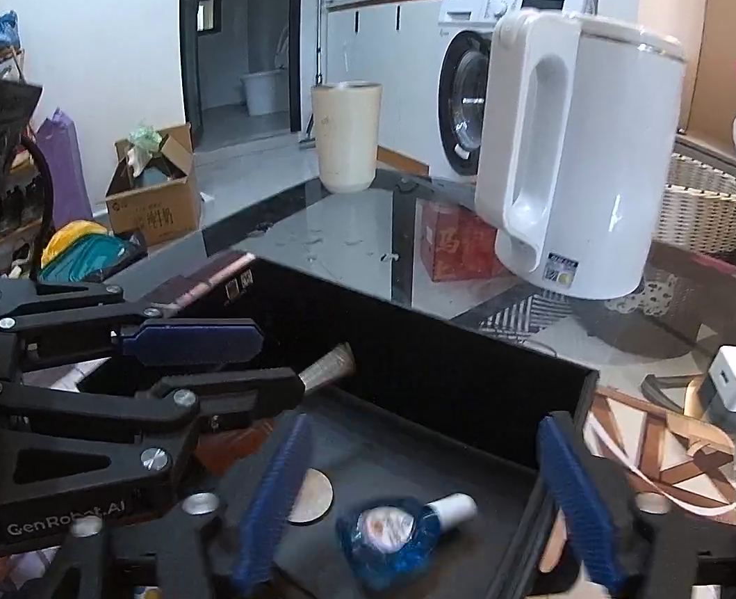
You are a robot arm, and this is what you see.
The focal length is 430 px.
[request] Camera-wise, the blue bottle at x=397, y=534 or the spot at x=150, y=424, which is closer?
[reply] The spot at x=150, y=424
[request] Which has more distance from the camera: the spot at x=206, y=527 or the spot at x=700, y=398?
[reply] The spot at x=700, y=398
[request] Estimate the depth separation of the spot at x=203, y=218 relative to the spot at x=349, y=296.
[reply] Approximately 137.3 cm
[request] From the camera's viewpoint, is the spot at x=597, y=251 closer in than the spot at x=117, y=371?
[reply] No
